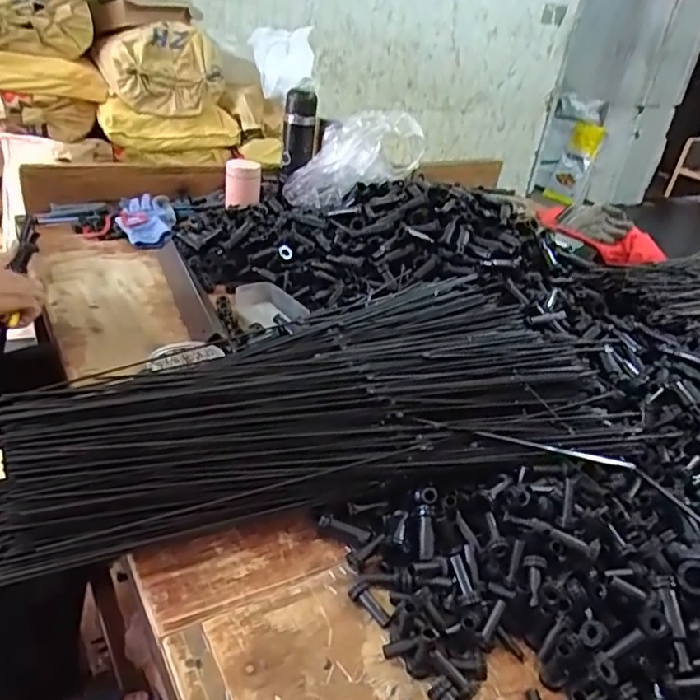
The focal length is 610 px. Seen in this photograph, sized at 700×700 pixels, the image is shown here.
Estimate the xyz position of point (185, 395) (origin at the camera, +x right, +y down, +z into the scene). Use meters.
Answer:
(-0.145, 0.040, 0.535)

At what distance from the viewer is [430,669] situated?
0.433m

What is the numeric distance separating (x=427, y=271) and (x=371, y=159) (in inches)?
13.54

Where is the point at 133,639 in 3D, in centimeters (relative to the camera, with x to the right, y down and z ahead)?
(-34.6, 46.4, 97.0)

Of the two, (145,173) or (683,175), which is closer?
(145,173)

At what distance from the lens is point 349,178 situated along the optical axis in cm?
114.3

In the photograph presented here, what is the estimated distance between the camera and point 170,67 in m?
1.922

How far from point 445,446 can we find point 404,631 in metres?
0.160

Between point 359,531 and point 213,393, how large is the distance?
17.6cm

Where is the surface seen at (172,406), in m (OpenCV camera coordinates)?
(-0.153, 0.049, 0.523)

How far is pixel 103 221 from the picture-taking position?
41.95 inches

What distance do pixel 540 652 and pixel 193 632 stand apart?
0.846ft

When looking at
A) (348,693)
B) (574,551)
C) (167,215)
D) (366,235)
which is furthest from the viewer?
(167,215)

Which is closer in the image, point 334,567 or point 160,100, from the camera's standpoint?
point 334,567

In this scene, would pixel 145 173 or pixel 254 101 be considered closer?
pixel 145 173

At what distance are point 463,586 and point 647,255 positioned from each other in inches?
35.41

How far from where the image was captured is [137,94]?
6.490 ft

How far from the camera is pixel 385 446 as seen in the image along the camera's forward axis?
0.542 metres

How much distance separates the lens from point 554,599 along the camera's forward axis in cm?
45.3

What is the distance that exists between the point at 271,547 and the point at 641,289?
2.252ft

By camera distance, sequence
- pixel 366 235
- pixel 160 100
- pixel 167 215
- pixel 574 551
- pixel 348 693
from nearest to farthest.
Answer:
1. pixel 348 693
2. pixel 574 551
3. pixel 366 235
4. pixel 167 215
5. pixel 160 100

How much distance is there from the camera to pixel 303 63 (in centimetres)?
213.2

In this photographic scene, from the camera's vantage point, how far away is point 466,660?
0.437m
